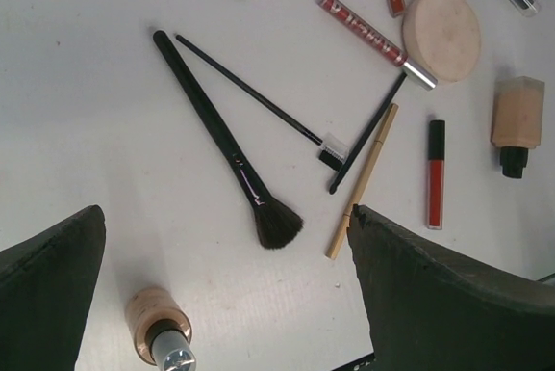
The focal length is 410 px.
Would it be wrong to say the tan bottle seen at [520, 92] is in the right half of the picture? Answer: no
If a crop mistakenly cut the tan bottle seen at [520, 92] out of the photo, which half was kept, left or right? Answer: left
